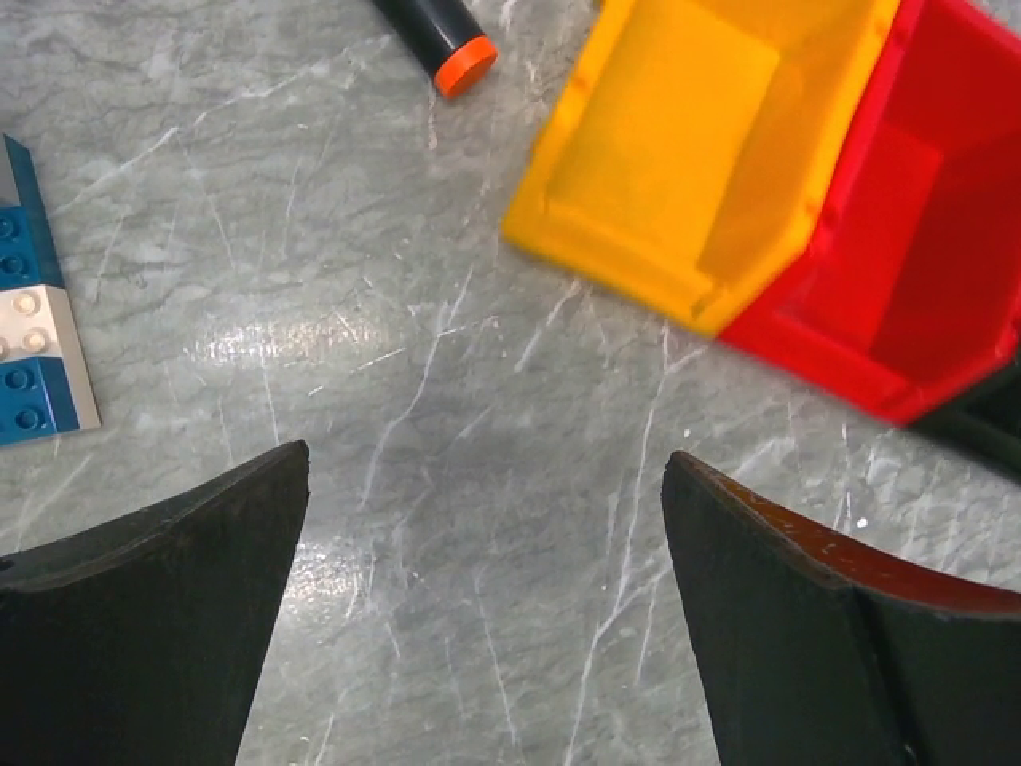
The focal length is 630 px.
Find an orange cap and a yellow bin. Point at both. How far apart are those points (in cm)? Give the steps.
Orange cap: pixel (466, 67), depth ≈ 28.4 cm
Yellow bin: pixel (686, 152), depth ≈ 32.2 cm
Offset across the image ≈ 11.4 cm
Depth offset = 32.2 - 28.4 = 3.8 cm
Total distance = sqrt(offset across the image^2 + depth offset^2) = sqrt(11.4^2 + 3.8^2) = 12.0 cm
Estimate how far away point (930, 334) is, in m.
0.309
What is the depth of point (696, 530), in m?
0.121
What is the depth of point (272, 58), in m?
0.295
